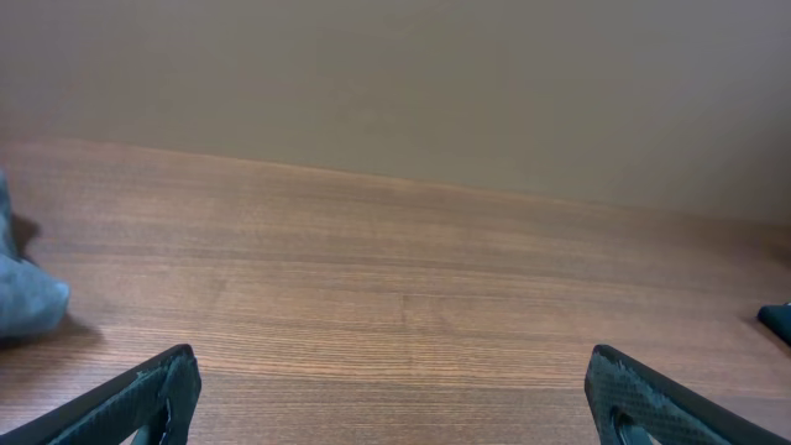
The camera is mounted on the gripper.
[request] How far would my fingertips travel in a straight line to get to the grey cloth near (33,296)?
1: 114 mm 2: 178 mm 3: 73 mm 4: 276 mm
[reply] 4
